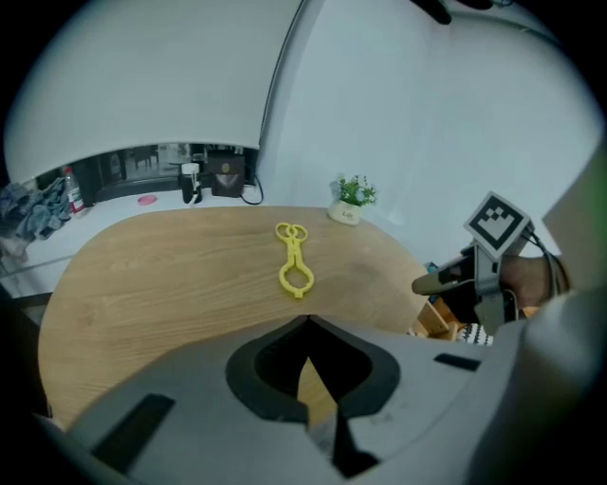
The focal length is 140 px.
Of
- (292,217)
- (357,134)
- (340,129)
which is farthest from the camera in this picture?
(357,134)

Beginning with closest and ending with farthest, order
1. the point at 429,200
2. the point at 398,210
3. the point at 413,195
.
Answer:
the point at 429,200 < the point at 413,195 < the point at 398,210

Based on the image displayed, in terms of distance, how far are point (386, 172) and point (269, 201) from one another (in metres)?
0.907

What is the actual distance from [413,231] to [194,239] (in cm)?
136.0

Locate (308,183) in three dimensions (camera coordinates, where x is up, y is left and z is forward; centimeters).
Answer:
(28.6, -1.7, 65.6)

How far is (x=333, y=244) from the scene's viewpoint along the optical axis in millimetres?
377

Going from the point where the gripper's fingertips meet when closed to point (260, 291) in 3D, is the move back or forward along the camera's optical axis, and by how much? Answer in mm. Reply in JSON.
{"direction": "forward", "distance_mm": 99}

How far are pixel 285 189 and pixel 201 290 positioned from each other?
0.544m

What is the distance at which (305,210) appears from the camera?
0.529 meters

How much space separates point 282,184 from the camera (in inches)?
23.38

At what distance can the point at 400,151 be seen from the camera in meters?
0.872

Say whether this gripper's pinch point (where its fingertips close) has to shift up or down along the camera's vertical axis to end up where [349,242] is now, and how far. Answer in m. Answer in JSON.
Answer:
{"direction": "up", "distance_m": 0.053}

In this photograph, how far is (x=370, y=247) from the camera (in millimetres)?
421

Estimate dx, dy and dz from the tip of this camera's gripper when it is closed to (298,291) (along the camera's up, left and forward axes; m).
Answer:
(-0.023, 0.019, 0.107)

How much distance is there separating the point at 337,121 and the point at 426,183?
867 millimetres

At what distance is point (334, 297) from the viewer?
0.234 m

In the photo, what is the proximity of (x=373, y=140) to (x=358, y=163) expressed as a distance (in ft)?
0.590

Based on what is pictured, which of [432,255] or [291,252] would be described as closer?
[291,252]

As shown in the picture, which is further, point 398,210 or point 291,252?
point 398,210

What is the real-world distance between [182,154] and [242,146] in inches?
24.07

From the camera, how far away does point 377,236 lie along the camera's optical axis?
517 millimetres

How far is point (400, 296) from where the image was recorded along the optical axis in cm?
27.2

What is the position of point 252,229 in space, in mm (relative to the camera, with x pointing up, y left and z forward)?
(32, 129, 340)

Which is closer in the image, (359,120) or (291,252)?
(291,252)

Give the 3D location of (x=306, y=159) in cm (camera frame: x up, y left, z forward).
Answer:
(36.6, -0.7, 57.6)

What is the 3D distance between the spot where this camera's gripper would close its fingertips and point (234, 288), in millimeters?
147

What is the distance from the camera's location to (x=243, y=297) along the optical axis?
19.2 centimetres
